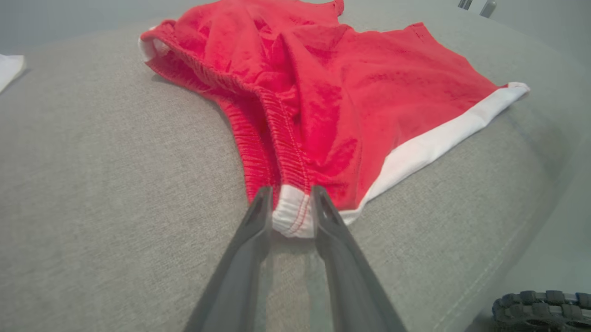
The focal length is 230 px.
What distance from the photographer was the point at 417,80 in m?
0.204

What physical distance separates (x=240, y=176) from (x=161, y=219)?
1.99 inches

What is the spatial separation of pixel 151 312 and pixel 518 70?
0.470 m

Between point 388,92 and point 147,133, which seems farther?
point 388,92

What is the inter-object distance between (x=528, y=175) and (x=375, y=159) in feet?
0.473

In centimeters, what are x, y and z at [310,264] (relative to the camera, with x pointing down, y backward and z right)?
(4.9, -12.5, 0.8)

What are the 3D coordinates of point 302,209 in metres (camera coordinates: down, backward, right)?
(0.016, -0.106, 0.003)

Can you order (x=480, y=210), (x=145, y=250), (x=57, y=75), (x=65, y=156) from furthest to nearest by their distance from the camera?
1. (x=57, y=75)
2. (x=480, y=210)
3. (x=65, y=156)
4. (x=145, y=250)

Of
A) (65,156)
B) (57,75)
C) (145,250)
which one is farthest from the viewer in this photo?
(57,75)

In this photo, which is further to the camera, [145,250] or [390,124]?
[390,124]

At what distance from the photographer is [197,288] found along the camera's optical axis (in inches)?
4.35

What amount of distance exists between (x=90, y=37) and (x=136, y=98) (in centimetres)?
18.0

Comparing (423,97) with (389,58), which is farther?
(389,58)

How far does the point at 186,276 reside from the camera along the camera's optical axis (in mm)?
112

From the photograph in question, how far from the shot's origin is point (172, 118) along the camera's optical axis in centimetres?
16.6

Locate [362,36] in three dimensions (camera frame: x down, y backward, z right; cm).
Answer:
(-15.0, -24.0, 7.2)

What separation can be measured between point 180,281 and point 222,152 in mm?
81

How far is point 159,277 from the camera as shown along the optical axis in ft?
0.361

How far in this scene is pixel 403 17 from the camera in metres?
0.373

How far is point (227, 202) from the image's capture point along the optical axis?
135mm

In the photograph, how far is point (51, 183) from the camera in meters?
0.127

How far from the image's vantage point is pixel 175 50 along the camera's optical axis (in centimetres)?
16.5

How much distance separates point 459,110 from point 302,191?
18.0cm
